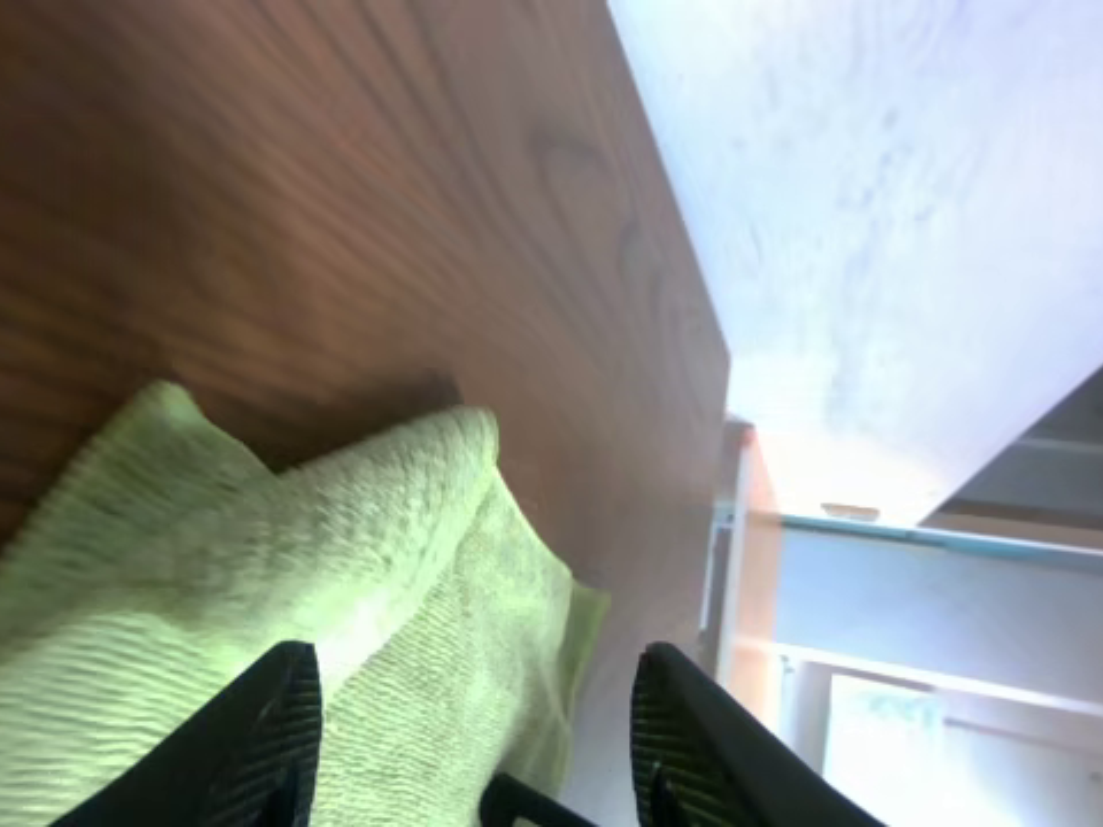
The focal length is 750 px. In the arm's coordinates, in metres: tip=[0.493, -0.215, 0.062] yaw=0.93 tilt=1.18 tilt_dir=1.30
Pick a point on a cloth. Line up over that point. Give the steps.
Cloth: at (184, 559)
Going straight down, the gripper lands at: (100, 599)
Error right in the picture ≈ 0.015 m
Error up in the picture ≈ 0.003 m
Picture right, in the arm's axes = (cos(yaw), sin(yaw)) = (cos(0.93), sin(0.93)) = (0.598, 0.802)
Picture up, in the arm's axes = (-sin(yaw), cos(yaw)) = (-0.802, 0.598)
Move = error right · picture right + error up · picture up = 0.015 · (0.598, 0.802) + 0.003 · (-0.802, 0.598) = (0.007, 0.014) m
Goal = tip + move = (0.493, -0.215) + (0.007, 0.014) = (0.500, -0.201) m
Length of the move = √(0.007² + 0.014²) = 0.016 m
Lined up before the move (within 0.02 m)? 0.016 < 0.02, so yes
